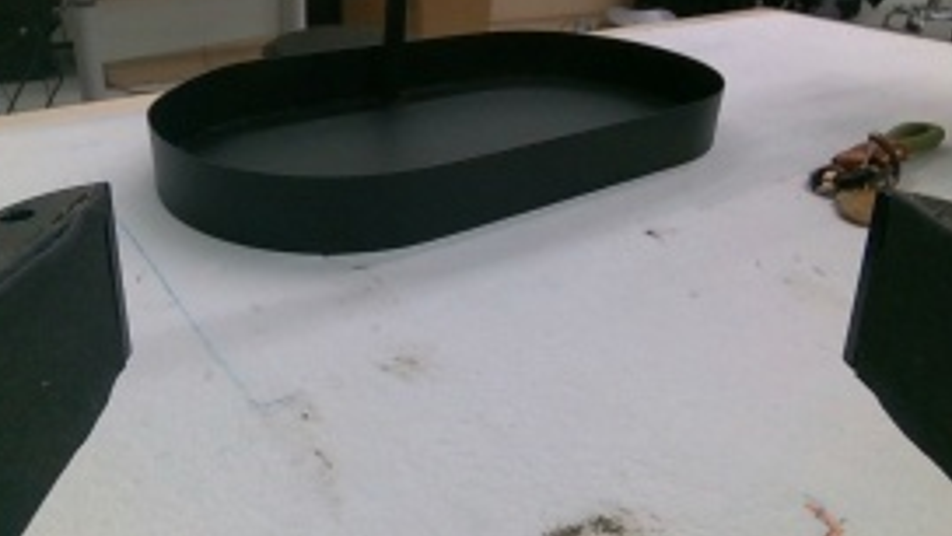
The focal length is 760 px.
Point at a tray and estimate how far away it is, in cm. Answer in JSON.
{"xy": [376, 148], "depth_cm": 36.9}
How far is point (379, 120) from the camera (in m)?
0.41
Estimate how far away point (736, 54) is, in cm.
60.5
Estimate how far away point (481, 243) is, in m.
0.29
